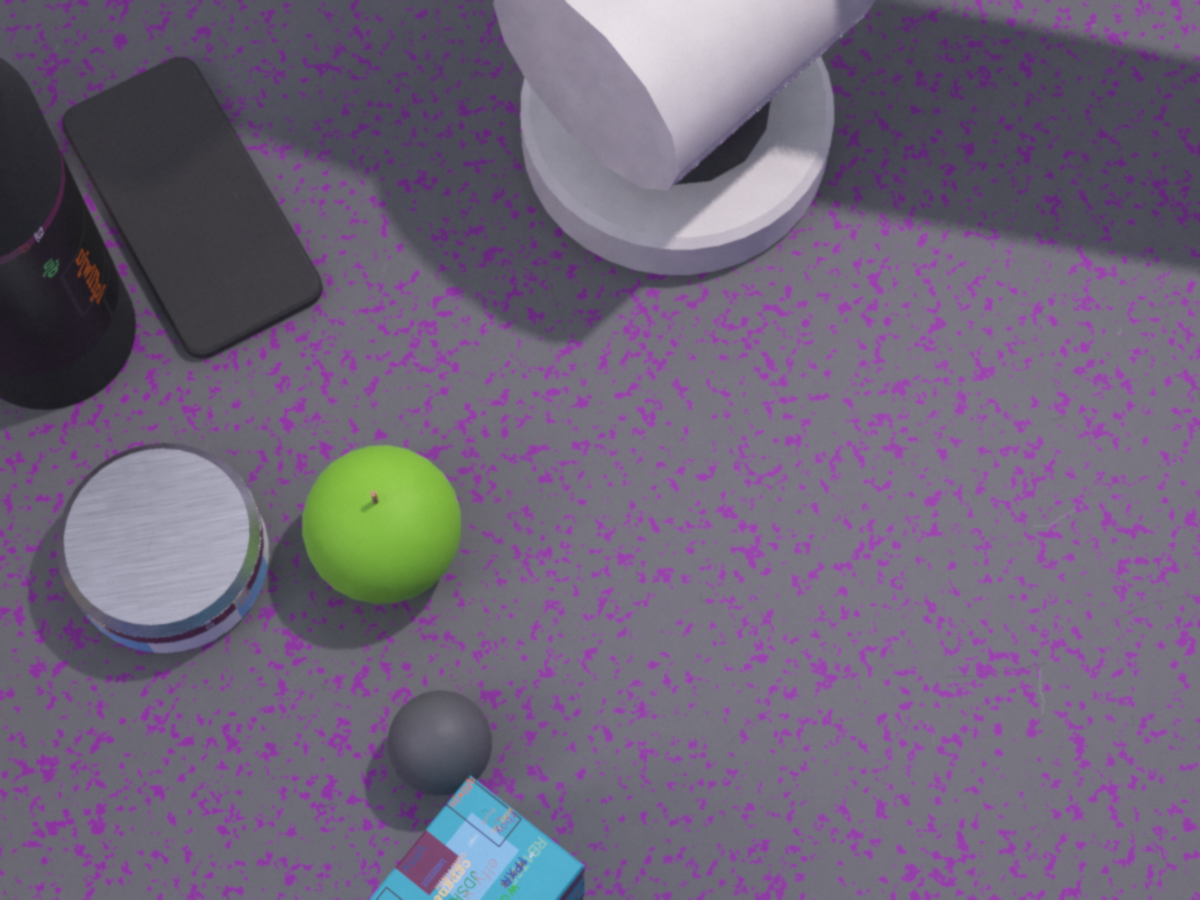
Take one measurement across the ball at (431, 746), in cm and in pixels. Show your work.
Physical size: about 4.2 cm
Endpoints: (393, 765), (486, 719)
Size in pixels = sqrt((486 - 393)^2 + (765 - 719)^2) = 104 px
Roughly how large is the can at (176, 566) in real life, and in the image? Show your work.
Physical size: about 8.8 cm
Endpoints: (106, 461), (221, 634)
Size in pixels = sqrt((221 - 106)^2 + (634 - 461)^2) = 208 px
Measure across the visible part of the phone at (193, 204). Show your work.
Physical size: about 6.8 cm
Endpoints: (126, 242), (257, 169)
Size in pixels = sqrt((257 - 126)^2 + (242 - 169)^2) = 150 px
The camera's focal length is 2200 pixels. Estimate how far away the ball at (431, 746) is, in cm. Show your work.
Distance = focal length * physical size / size in pixels = 2200 * 4.2 / 104 = 88.8 cm
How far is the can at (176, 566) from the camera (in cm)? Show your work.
Distance = focal length * physical size / size in pixels = 2200 * 8.8 / 208 = 93.1 cm
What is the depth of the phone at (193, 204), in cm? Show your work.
Distance = focal length * physical size / size in pixels = 2200 * 6.8 / 150 = 99.7 cm
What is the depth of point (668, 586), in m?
0.95
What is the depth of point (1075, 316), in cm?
99.1
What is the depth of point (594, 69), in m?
0.87
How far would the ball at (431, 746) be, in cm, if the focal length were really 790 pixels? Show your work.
Distance = focal length * physical size / size in pixels = 790 * 4.2 / 104 = 31.9 cm
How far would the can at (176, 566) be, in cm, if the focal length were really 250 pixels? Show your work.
Distance = focal length * physical size / size in pixels = 250 * 8.8 / 208 = 10.6 cm
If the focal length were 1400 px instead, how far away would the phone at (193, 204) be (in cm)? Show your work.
Distance = focal length * physical size / size in pixels = 1400 * 6.8 / 150 = 63.5 cm
